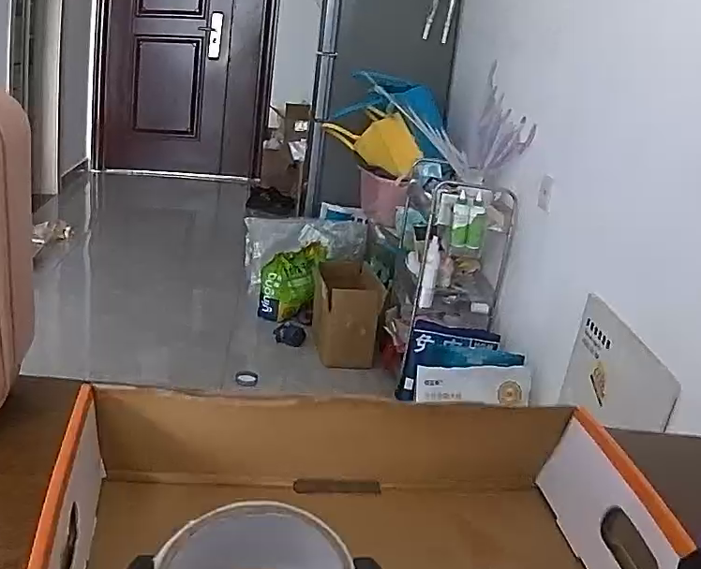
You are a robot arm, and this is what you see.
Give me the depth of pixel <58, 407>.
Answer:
around 0.490 m
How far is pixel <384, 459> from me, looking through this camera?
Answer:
around 0.453 m
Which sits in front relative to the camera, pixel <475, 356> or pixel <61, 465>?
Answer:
pixel <61, 465>
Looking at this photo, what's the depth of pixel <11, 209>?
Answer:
around 0.424 m
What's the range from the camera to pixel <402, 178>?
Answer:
around 2.502 m
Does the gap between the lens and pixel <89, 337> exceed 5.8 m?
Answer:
no
